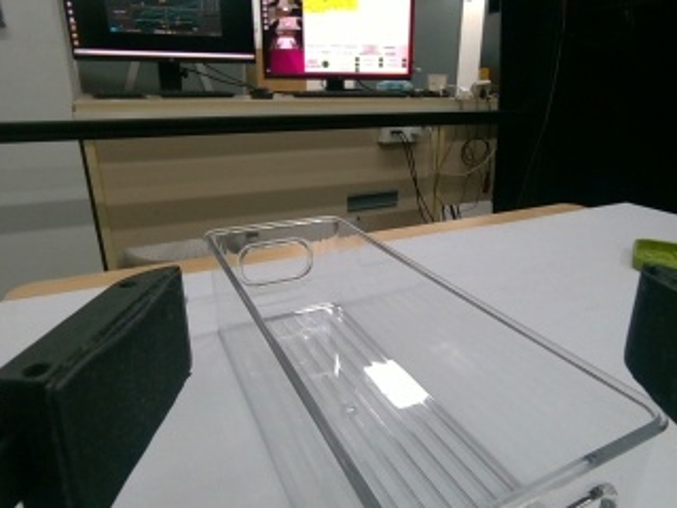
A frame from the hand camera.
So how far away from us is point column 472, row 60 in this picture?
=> About 8.2 ft.
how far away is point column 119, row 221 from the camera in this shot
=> About 4.6 ft.
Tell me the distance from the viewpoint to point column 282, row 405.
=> About 0.6 ft.
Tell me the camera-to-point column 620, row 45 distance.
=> About 4.2 ft.
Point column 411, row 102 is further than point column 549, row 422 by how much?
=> About 4.7 ft.
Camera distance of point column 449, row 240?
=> About 1.7 ft.
